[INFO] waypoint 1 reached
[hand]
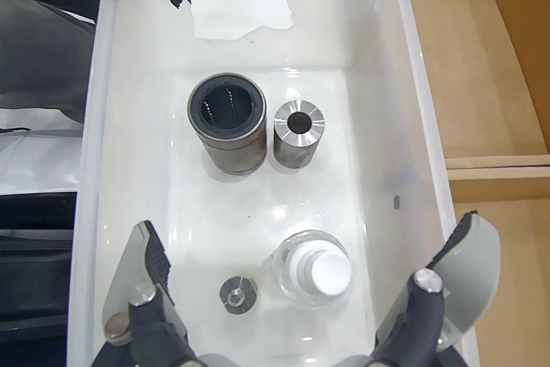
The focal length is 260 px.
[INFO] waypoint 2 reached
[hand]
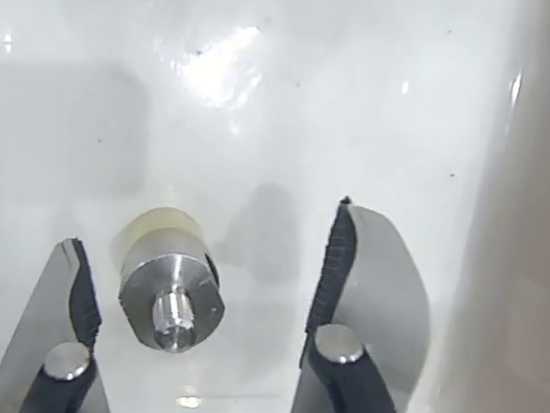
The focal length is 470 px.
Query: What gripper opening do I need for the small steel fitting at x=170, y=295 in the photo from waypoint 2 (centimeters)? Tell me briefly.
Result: 2.4 cm, roughly.
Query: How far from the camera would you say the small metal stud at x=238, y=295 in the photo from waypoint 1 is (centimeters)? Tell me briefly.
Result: Estimated at 16.7 cm.
